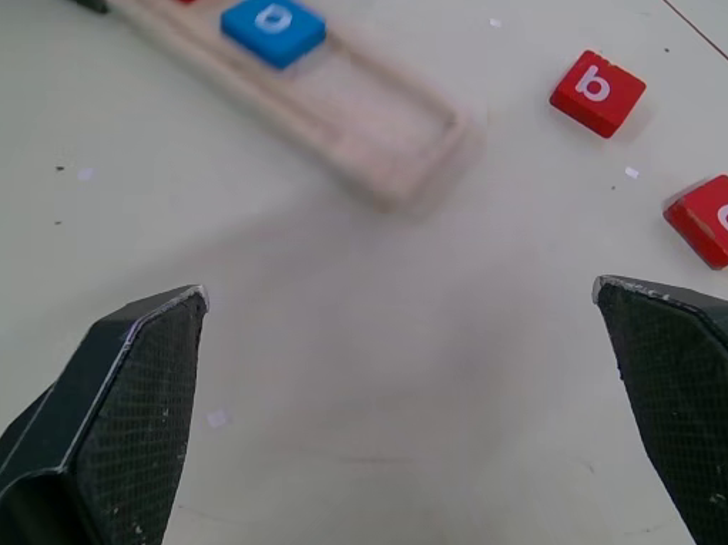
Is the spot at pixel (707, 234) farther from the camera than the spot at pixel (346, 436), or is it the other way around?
spot at pixel (707, 234)
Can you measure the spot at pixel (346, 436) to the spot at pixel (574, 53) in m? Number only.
0.204
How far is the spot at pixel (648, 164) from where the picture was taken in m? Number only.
0.233
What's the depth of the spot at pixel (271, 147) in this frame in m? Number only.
0.209
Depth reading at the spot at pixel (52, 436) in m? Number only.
0.058
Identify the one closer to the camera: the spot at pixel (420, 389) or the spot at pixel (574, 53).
spot at pixel (420, 389)
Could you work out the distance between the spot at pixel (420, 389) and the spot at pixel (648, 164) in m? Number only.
0.142
